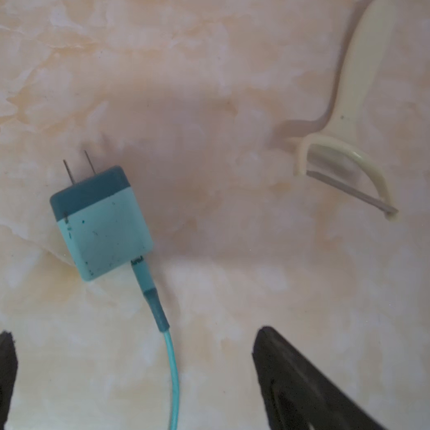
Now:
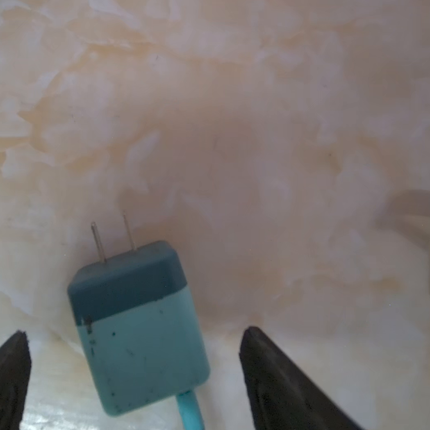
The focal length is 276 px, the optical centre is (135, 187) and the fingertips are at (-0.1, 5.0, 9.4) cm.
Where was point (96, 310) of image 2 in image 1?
[70, 207]
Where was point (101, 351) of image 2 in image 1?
[75, 234]
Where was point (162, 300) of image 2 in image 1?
[113, 195]
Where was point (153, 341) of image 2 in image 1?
[111, 223]
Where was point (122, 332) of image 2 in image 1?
[89, 219]
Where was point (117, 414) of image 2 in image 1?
[92, 278]
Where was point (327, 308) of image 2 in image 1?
[241, 208]
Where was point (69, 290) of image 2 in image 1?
[51, 200]
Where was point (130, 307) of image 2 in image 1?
[93, 202]
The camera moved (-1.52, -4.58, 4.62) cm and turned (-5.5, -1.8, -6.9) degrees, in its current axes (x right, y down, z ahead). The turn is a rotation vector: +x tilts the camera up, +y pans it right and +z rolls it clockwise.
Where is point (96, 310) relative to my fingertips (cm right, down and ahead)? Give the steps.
Same point in image 1: (70, 207)
Lens distortion: small
Without the rotation = (70, 207) rotated by (5.5, 1.8, 6.9) degrees = (79, 173)
Disparity in y = 173 - 310 = -137 px
Pixels from centre = 173 - 187 = -14 px
Depth = (focal length × move down - pixels from centre × move ahead) / disparity = (276 × (-4.58) - (-14) × 4.62) / (-137) = (-1264.08 - (-64.68)) / (-137) = -1199.4 / (-137) = 8.8 cm
Right of the camera ≈ -1.2 cm
Down from the camera ≈ 3.7 cm
Offset = (right, down, depth) - fingertips = (-1.2, 3.7, 8.8) - (-0.1, 5.0, 9.4) = (-1.1, -1.3, -0.6) cm
Would the fingertips close on that exact spot? maybe
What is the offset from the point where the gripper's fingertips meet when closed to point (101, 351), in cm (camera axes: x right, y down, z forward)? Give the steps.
Same point in image 1: (75, 234)
Lens distortion: small
Without the rotation = (75, 234) rotated by (5.5, 1.8, 6.9) degrees = (81, 200)
Disparity in y = 200 - 351 = -151 px
Pixels from centre = 200 - 187 = 13 px
Depth = (focal length × move down - pixels from centre × move ahead) / disparity = (276 × (-4.58) - 13 × 4.62) / (-151) = (-1264.08 - 60.06) / (-151) = -1324.14 / (-151) = 8.8 cm
Right of the camera ≈ -1.1 cm
Down from the camera ≈ 4.9 cm
Offset = (right, down, depth) - fingertips = (-1.1, 4.9, 8.8) - (-0.1, 5.0, 9.4) = (-1.0, -0.1, -0.6) cm
Would the fingertips close on that exact spot? yes
